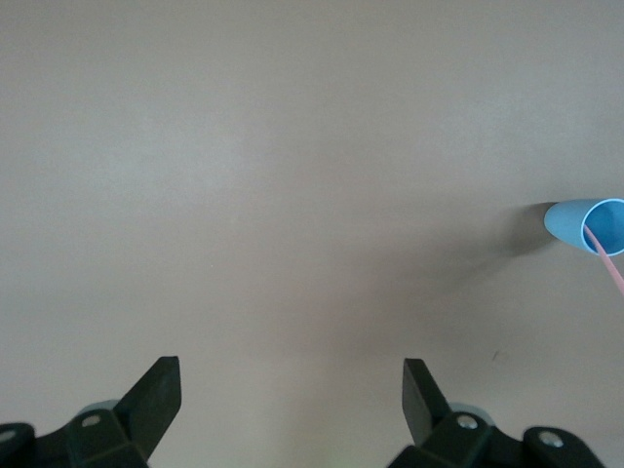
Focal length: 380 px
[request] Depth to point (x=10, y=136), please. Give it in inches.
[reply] Close to 22.7in.
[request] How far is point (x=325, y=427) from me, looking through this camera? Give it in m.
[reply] Approximately 0.655m.
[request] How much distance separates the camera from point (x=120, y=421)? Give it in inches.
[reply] Around 4.5in.
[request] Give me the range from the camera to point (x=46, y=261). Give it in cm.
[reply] Looks like 60.7cm.
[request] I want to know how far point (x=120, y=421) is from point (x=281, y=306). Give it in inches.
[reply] 20.0in or so.
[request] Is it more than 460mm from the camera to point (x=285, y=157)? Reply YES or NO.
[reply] YES.
